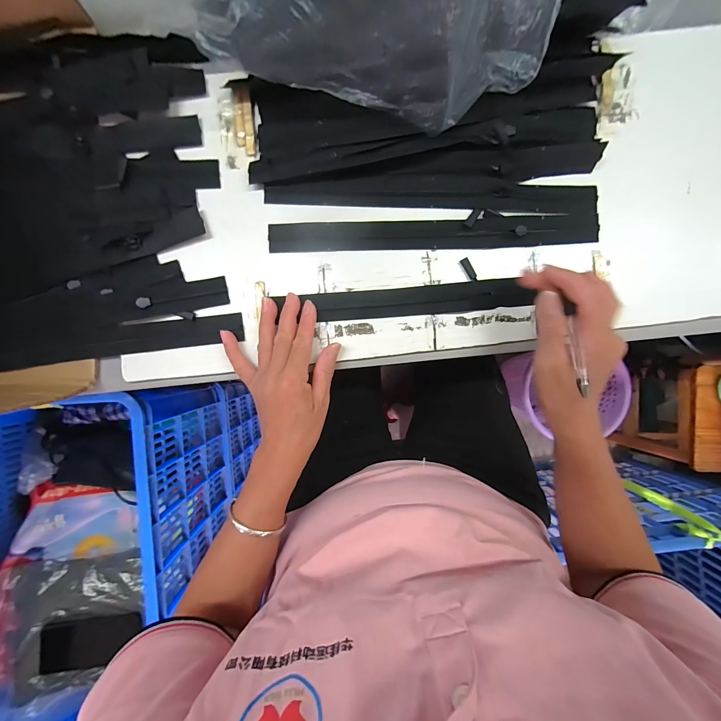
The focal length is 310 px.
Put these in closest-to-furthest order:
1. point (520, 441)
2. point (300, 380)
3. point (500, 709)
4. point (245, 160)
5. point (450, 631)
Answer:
point (500, 709), point (450, 631), point (300, 380), point (245, 160), point (520, 441)

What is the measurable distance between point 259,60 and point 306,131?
0.068 meters

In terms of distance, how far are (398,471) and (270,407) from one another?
18.1 centimetres

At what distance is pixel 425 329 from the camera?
1.105ft

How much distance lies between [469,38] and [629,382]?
2.821 ft

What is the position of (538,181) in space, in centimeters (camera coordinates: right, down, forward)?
(19.1, -19.3, 33.5)

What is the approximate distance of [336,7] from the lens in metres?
0.247

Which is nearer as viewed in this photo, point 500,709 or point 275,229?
point 500,709

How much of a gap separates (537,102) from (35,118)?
515 mm

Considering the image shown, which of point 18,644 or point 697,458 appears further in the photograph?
point 697,458

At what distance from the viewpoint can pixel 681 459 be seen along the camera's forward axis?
0.681 meters

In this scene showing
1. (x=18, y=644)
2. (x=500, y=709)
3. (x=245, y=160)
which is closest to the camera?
(x=500, y=709)

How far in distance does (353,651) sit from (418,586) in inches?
3.02

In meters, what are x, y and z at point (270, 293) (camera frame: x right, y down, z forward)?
(-0.097, -0.073, 0.335)

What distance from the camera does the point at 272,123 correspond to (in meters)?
0.330

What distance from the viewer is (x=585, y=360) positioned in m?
0.249

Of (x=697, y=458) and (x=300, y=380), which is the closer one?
(x=300, y=380)

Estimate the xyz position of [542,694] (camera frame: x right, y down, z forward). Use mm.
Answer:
(102, 187, 174)

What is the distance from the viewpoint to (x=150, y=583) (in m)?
0.472

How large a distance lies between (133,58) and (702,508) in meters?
1.282

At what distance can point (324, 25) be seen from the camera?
255mm

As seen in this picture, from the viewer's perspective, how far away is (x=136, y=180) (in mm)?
319

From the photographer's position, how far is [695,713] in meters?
0.160
